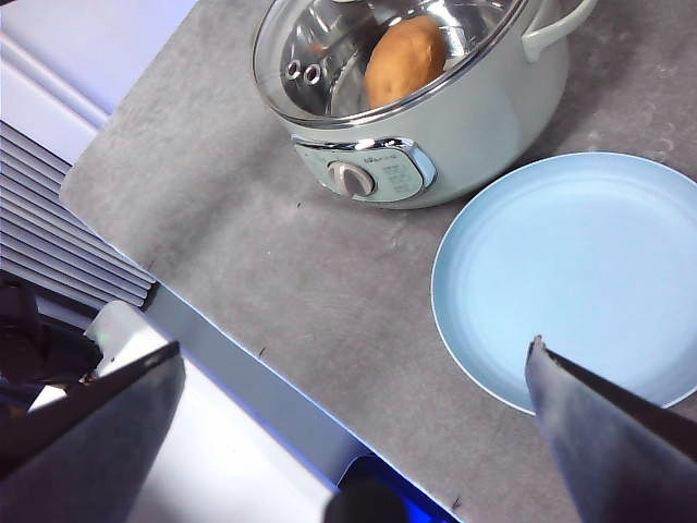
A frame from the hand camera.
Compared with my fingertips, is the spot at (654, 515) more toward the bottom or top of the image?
bottom
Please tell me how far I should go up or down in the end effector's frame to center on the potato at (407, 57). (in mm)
up: 81
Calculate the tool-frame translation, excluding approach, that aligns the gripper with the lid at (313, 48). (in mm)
left: 41, up: 90
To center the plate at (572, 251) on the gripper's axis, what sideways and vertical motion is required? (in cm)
right: 16.1, down: 5.5
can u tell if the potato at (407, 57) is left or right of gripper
right
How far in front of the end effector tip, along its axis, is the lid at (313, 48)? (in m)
0.394
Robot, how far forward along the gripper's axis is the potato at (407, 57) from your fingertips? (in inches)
12.1
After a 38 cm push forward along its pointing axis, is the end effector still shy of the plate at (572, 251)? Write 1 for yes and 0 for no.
0
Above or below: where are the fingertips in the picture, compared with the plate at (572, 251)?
below
